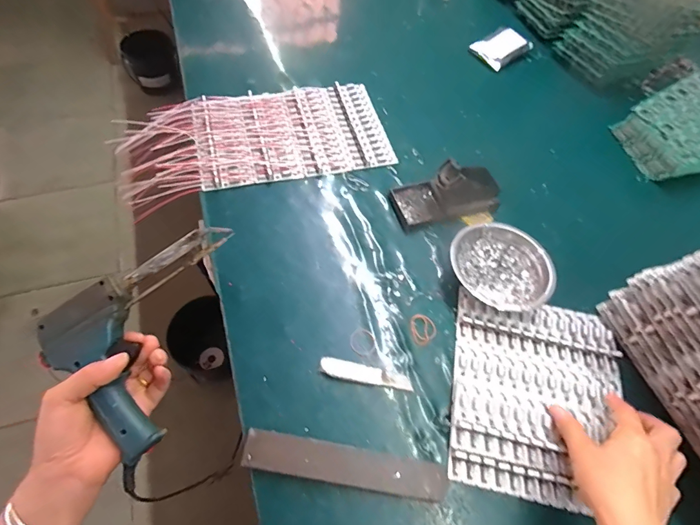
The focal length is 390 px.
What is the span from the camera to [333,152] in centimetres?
61.5

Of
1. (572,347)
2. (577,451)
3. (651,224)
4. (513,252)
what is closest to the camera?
(577,451)

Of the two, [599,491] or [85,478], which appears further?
[599,491]

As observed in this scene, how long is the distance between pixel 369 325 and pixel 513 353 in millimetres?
175

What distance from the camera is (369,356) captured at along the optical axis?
458 mm

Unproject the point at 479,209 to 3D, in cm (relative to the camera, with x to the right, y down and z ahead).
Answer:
(18.6, -7.6, 57.3)

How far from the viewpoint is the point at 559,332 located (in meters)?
0.496

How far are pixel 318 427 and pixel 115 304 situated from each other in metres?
0.235

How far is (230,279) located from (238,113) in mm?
295

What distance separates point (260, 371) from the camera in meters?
0.436

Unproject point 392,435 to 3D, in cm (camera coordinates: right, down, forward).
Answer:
(4.4, 18.4, 41.8)

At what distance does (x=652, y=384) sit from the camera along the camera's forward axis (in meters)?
0.471

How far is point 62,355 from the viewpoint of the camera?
1.089 ft

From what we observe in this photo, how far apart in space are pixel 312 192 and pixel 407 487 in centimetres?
39.3

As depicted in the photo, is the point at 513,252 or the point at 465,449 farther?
the point at 513,252

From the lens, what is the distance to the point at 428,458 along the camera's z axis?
409 millimetres

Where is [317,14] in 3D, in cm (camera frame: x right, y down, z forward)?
(-11.8, -88.8, 139.9)

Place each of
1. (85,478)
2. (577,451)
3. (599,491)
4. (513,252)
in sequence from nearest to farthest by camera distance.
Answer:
(85,478) → (599,491) → (577,451) → (513,252)

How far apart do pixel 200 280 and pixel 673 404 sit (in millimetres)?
921

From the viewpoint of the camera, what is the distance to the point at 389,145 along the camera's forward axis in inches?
25.02

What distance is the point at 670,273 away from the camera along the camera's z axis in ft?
1.404

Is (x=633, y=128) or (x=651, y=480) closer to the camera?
(x=651, y=480)

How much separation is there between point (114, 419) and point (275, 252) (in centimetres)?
26.4
